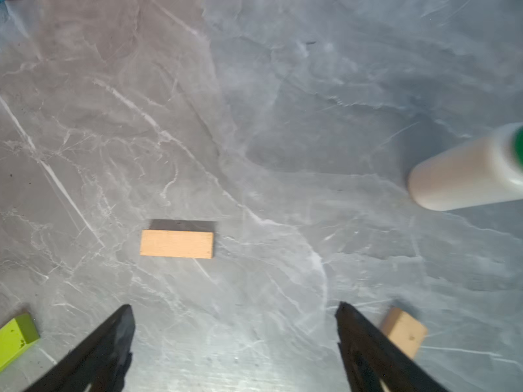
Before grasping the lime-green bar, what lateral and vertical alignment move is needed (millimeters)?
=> 218 millimetres to the left, 135 millimetres down
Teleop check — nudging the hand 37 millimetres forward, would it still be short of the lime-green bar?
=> yes
